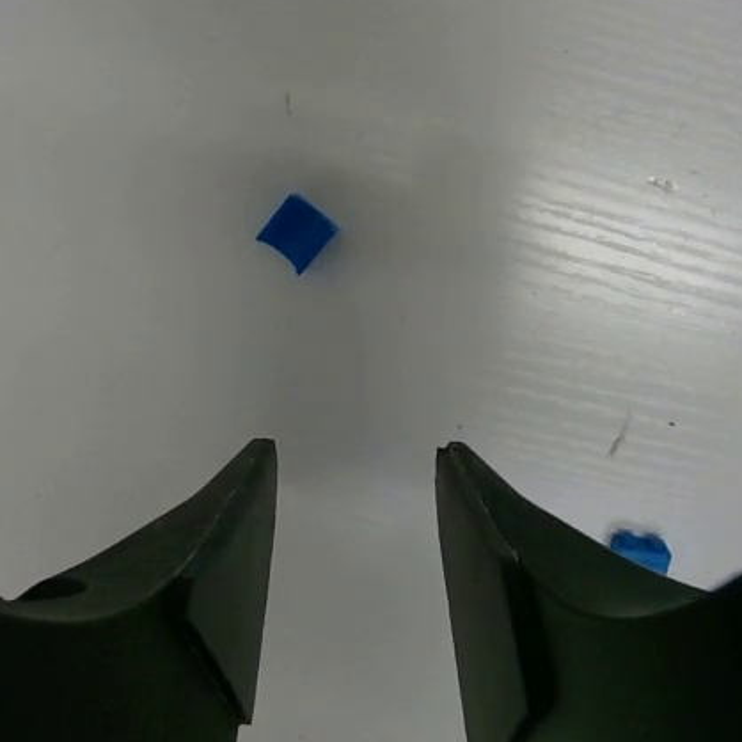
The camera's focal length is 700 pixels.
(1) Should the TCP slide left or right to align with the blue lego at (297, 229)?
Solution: Confirmed: left.
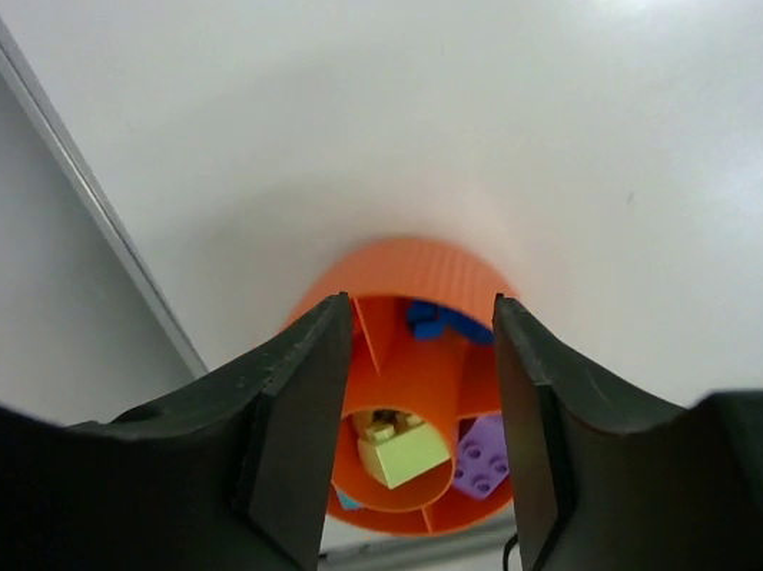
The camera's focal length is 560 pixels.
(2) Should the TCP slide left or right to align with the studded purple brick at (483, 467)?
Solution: Confirmed: right.
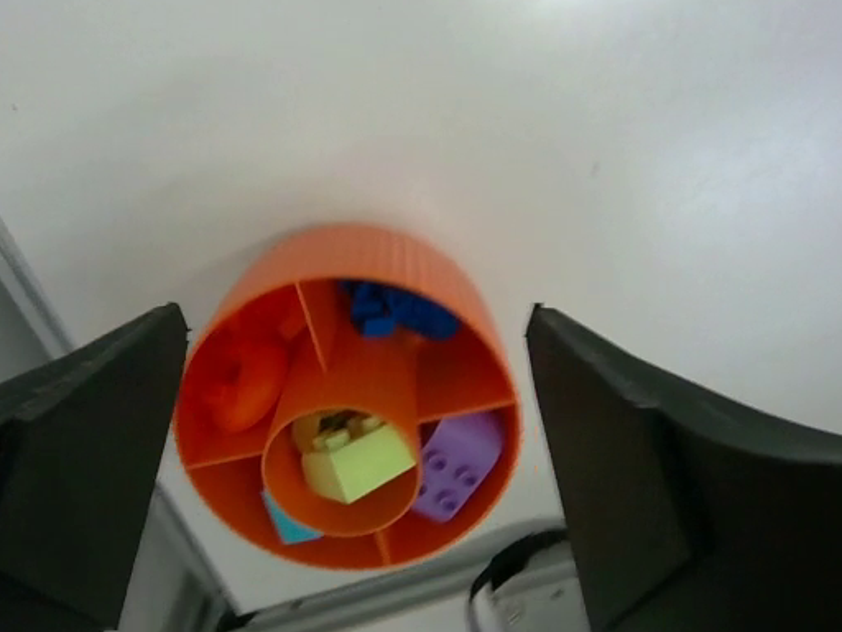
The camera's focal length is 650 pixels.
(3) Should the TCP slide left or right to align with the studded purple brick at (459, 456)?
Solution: Confirmed: right.
